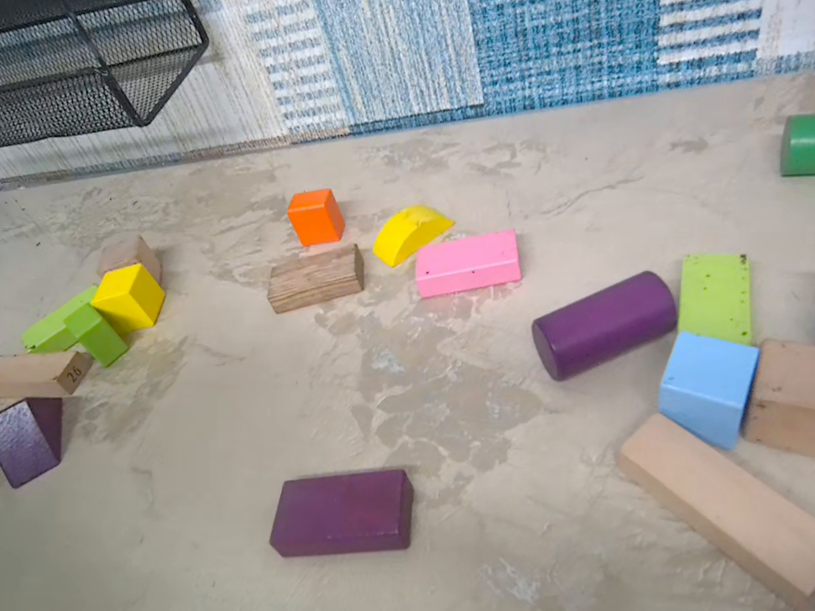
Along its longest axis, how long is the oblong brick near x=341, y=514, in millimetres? About 62 mm
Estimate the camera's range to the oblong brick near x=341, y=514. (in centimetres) About 24.4 cm
